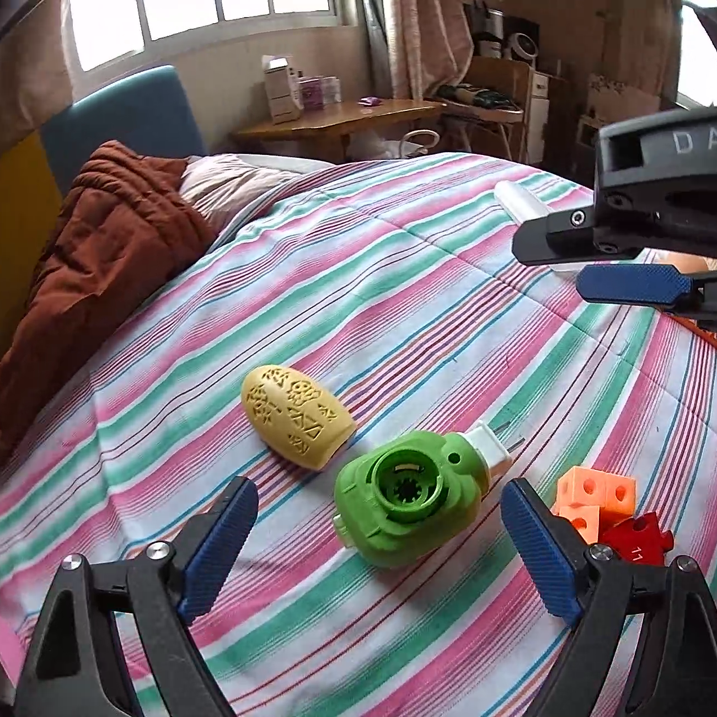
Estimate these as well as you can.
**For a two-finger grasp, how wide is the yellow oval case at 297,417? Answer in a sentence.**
In reality, the yellow oval case at 297,417 is 4.2cm wide.

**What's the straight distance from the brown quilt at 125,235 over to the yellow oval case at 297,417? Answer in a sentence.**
The direct distance between the brown quilt at 125,235 and the yellow oval case at 297,417 works out to 30.8cm.

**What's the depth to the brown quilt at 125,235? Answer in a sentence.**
The distance between the lens and the brown quilt at 125,235 is 26.3cm.

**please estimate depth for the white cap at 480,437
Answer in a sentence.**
The distance between the lens and the white cap at 480,437 is 15.2cm.

